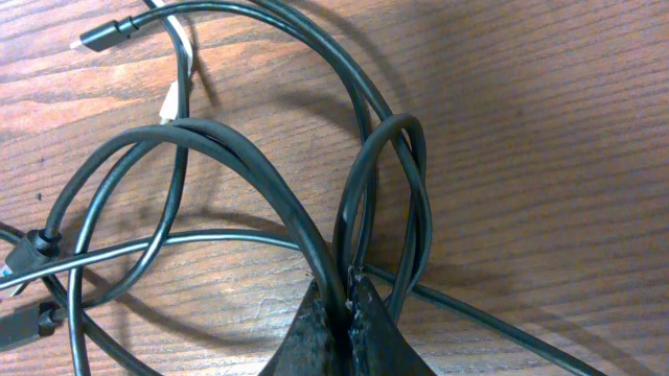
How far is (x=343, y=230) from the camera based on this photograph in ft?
0.305

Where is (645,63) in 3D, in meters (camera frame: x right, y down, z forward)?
(0.114, -0.045, 0.122)

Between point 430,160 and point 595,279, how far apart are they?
68 mm

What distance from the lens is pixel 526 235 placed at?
0.393 ft

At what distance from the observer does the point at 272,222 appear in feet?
0.459

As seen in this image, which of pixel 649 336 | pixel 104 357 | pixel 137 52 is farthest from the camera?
pixel 137 52

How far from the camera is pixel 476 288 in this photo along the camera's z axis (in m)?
0.120

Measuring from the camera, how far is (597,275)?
0.113 metres

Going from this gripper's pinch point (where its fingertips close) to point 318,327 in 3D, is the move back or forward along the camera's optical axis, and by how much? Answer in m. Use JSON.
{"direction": "back", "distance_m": 0.024}

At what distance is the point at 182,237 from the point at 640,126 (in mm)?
177

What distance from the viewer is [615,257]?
113 mm

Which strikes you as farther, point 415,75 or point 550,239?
point 415,75

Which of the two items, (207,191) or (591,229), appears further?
(207,191)

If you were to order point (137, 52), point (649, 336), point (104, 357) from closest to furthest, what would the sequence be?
point (649, 336) → point (104, 357) → point (137, 52)

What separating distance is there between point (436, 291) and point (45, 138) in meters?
0.202

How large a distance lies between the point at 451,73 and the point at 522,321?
95mm

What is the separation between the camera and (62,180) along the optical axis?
16.6cm

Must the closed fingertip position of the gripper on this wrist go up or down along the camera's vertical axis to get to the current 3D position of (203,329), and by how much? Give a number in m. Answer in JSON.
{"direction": "down", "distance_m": 0.024}

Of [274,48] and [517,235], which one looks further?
[274,48]

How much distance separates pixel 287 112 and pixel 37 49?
0.156 meters

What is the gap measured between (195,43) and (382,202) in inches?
4.70

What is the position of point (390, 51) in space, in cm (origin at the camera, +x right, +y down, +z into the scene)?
(2.5, -5.7, 14.3)

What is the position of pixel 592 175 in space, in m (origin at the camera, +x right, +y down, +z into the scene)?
(0.092, -0.004, 0.119)

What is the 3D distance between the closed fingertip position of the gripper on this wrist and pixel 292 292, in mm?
42

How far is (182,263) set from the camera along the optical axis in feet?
0.475

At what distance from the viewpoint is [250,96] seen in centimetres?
15.3

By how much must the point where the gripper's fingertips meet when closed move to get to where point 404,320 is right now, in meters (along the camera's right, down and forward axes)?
(0.027, 0.014, 0.028)
